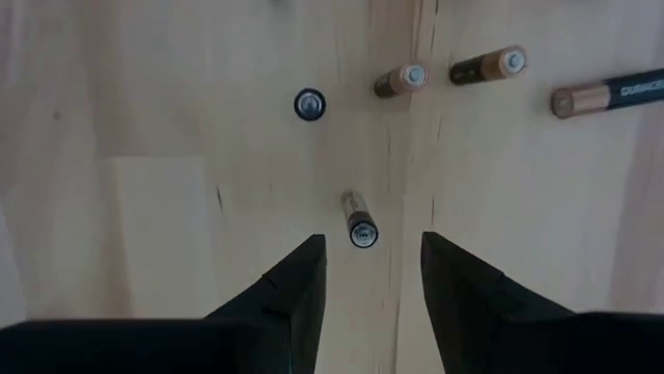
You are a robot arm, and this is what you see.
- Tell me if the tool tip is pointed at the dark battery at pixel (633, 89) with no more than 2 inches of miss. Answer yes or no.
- No
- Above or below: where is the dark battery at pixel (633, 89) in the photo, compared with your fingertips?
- The dark battery at pixel (633, 89) appears above the fingertips in the photo.
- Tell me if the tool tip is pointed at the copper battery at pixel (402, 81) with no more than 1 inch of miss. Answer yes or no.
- No
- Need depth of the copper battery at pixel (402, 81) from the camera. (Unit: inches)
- Along the camera's viewing axis, the copper battery at pixel (402, 81) is 4.1 inches out.
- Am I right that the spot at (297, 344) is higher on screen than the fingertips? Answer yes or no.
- No.
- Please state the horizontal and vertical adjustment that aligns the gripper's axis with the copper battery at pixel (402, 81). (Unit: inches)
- To line the gripper up with the copper battery at pixel (402, 81) in its own frame, it should move 0.4 inches right and 2.0 inches up.
